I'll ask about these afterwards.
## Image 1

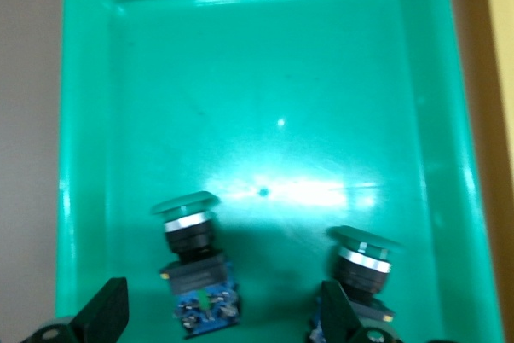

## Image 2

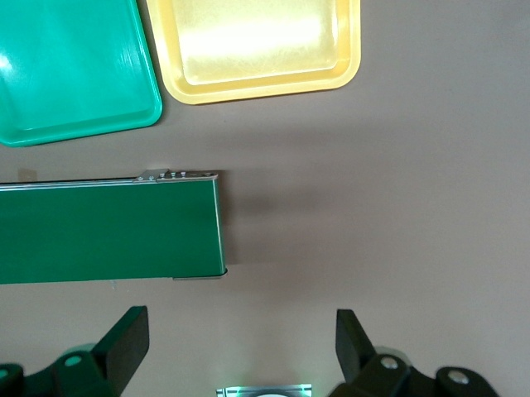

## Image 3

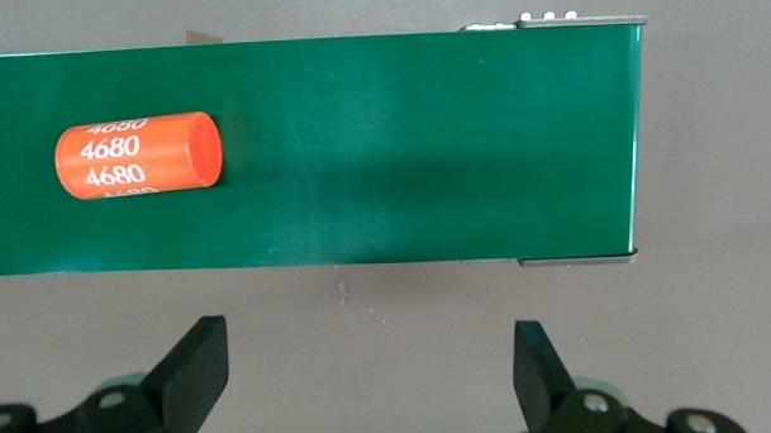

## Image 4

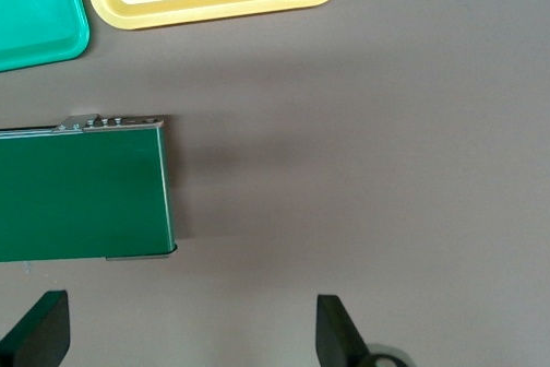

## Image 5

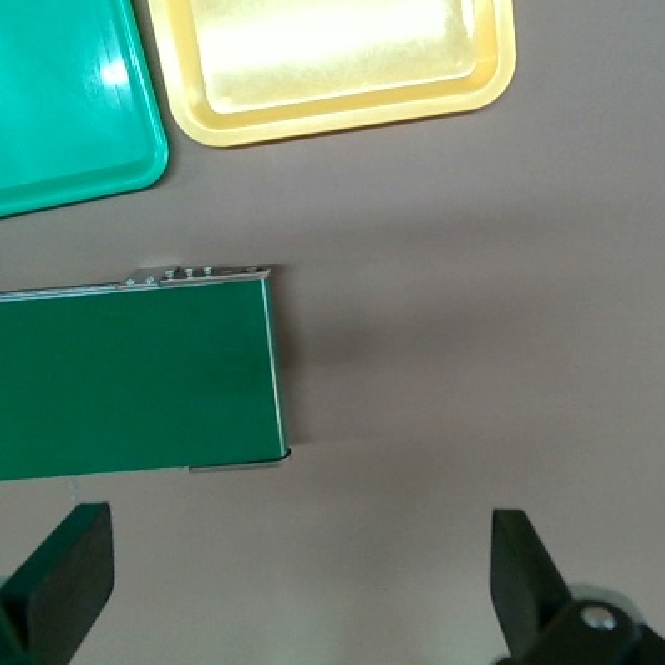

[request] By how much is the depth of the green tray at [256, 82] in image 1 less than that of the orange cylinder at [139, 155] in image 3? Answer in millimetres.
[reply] 52
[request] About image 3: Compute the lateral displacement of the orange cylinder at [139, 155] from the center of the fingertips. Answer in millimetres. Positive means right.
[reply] -143
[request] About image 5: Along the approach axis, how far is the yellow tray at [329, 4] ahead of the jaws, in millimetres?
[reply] 364
